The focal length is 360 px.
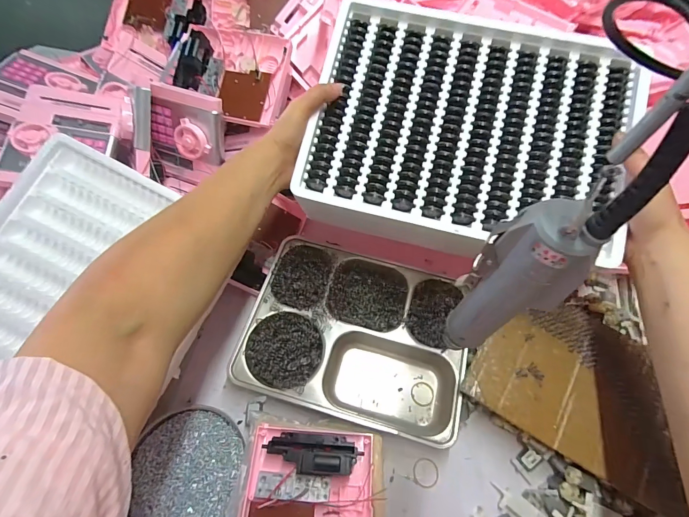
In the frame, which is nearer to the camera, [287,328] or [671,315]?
[671,315]

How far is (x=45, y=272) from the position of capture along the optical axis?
0.41 m

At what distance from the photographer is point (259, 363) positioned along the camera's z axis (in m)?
0.45

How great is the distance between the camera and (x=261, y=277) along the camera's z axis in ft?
1.66

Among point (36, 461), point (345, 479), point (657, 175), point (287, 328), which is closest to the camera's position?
point (657, 175)

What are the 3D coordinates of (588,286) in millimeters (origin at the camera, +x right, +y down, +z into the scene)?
(366, 42, 539)

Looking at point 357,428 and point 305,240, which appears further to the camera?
point 305,240

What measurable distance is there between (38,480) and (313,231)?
17.77 inches

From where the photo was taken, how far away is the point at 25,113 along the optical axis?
507 mm

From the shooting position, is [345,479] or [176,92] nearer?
[345,479]

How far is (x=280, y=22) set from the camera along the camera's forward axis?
22.77 inches

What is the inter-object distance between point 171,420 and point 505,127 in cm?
51.1

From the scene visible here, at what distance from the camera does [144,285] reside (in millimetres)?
252

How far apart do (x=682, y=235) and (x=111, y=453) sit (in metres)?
0.46

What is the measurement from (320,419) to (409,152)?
1.071 ft

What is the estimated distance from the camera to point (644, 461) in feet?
1.24

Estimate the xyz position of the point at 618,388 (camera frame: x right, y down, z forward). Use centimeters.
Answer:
(31.3, 14.9, 41.0)

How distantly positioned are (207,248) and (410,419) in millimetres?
325

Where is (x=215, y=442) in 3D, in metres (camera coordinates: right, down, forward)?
(-0.151, 0.215, 0.419)

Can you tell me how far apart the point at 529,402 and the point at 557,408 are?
1.20 inches

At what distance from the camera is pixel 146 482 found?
0.39 metres

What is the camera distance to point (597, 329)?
43.8 cm

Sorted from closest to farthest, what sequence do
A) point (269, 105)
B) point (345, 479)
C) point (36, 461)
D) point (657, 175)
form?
point (657, 175)
point (36, 461)
point (345, 479)
point (269, 105)
